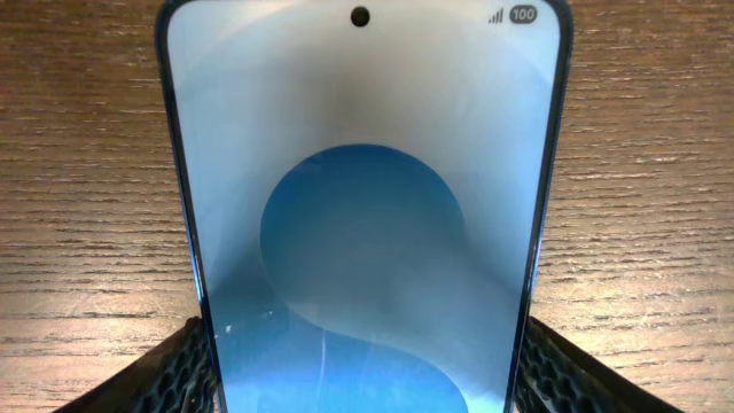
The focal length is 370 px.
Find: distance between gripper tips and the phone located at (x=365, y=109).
Roughly 5.8 centimetres.
